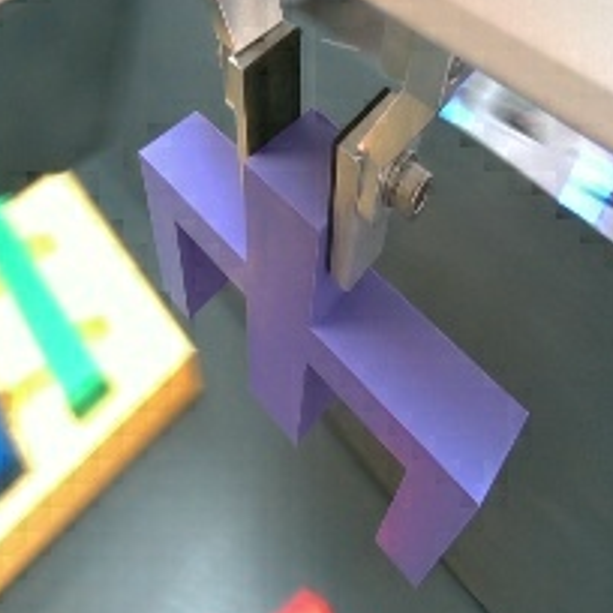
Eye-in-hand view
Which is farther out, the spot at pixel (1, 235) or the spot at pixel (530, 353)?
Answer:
The spot at pixel (1, 235)
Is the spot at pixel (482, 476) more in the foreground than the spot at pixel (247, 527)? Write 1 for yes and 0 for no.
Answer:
1
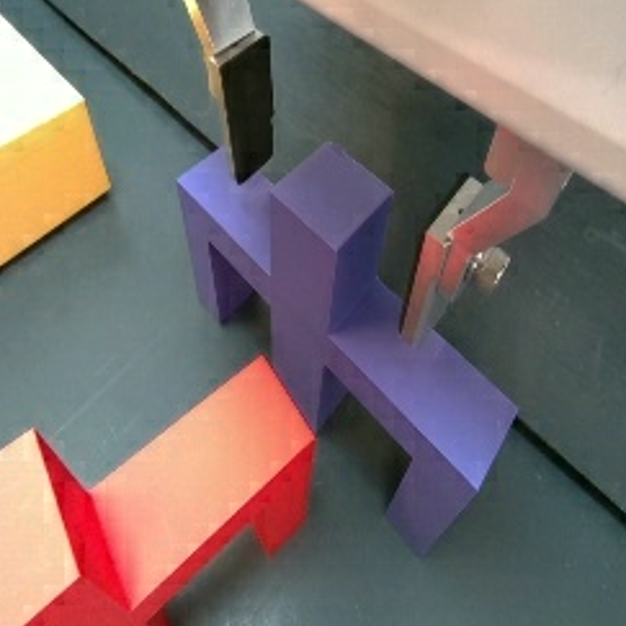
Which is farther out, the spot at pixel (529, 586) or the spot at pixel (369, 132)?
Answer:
The spot at pixel (369, 132)
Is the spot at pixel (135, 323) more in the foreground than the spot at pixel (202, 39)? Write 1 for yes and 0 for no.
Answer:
0
